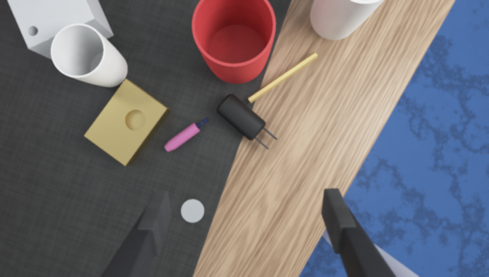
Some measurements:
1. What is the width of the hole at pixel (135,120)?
20 mm
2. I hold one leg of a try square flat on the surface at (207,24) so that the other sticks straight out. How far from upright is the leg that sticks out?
88 deg
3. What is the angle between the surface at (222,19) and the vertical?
3 deg
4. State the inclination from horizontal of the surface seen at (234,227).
0 deg
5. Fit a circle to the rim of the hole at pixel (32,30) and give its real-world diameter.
9 mm
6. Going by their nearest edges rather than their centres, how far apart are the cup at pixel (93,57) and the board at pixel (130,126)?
7 mm
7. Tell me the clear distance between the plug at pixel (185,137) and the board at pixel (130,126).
17 mm
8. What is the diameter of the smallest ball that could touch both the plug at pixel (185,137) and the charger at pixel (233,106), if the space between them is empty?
11 mm
